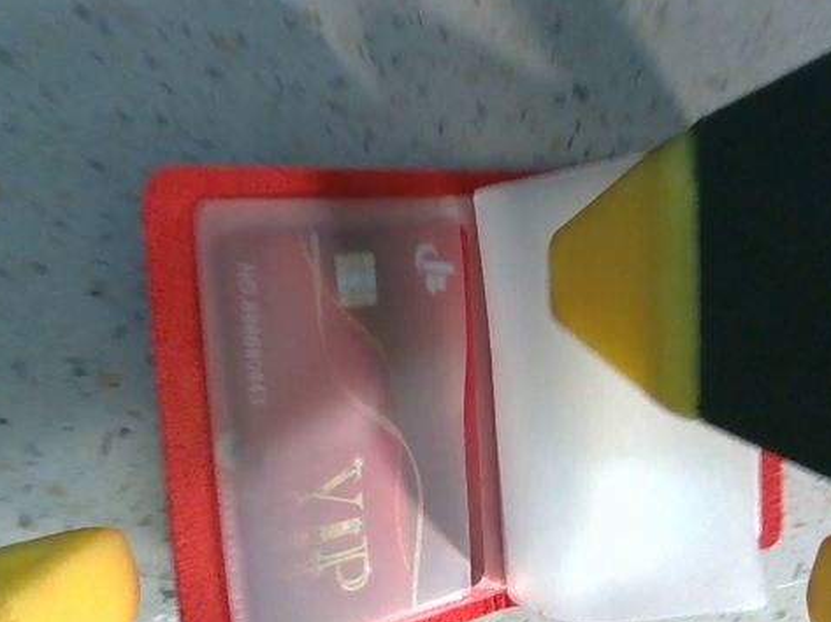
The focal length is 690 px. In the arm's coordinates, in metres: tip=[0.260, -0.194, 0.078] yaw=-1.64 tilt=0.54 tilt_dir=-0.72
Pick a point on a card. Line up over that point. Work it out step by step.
Card: pixel (338, 426)
Where the gripper would land: (380, 463)
Gap right in the image ≈ -0.009 m
Gap up in the image ≈ 0.009 m
Image right, in the arm's axes = (cos(yaw), sin(yaw)) = (cos(-1.64), sin(-1.64)) = (-0.069, -0.998)
Image up, in the arm's axes = (-sin(yaw), cos(yaw)) = (0.998, -0.069)
Move = gap right × image right + gap up × image up = -0.009 × (-0.069, -0.998) + 0.009 × (0.998, -0.069) = (0.010, 0.008) m
Goal = tip + move = (0.260, -0.194) + (0.010, 0.008) = (0.270, -0.186) m
Distance to move = √(0.010² + 0.008²) = 0.013 m
Lined up to begin with (within 0.02 m)? 0.013 < 0.02, so yes
